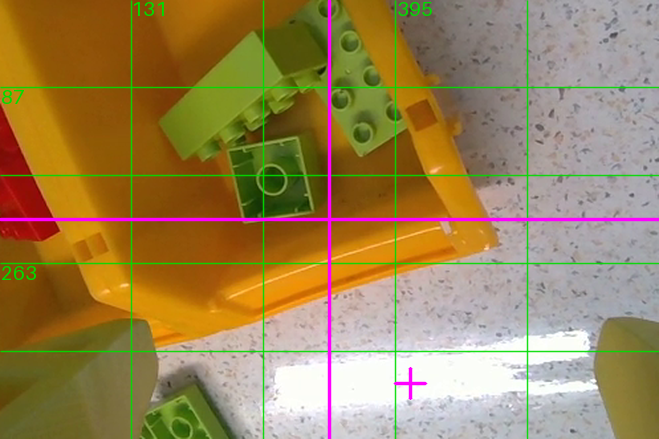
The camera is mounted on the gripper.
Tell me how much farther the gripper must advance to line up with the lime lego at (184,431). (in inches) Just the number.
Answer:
4
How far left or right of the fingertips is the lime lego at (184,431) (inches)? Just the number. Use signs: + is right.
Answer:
-4
